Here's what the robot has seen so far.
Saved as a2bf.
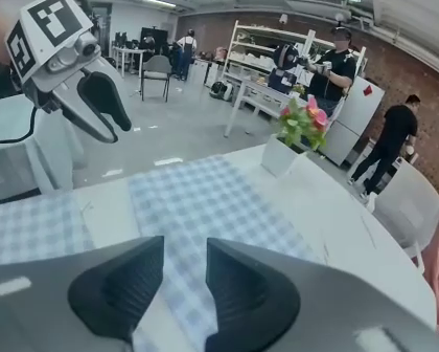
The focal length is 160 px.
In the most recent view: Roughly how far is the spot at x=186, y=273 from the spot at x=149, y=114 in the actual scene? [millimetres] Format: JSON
{"value_mm": 2305}
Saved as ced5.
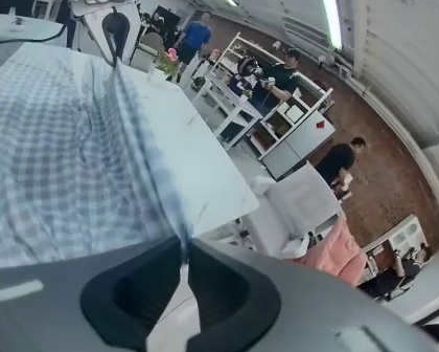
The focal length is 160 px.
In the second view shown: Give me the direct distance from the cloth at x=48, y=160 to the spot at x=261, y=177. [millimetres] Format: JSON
{"value_mm": 1179}
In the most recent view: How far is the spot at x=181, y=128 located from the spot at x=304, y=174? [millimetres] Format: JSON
{"value_mm": 1134}
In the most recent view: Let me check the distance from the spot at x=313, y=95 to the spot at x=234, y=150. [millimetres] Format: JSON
{"value_mm": 2158}
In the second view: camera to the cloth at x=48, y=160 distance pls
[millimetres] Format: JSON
{"value_mm": 143}
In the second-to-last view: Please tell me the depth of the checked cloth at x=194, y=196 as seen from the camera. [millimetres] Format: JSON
{"value_mm": 219}
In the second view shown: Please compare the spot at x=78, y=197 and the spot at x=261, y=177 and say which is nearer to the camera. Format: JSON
{"value": "spot at x=78, y=197"}
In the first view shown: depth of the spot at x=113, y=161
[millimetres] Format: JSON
{"value_mm": 1167}
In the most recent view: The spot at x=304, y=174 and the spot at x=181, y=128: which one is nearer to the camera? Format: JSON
{"value": "spot at x=181, y=128"}
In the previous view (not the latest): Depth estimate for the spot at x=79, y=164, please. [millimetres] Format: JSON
{"value_mm": 937}
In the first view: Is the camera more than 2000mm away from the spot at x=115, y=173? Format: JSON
{"value": false}
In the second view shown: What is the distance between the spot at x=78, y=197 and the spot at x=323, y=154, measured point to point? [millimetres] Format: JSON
{"value_mm": 3869}
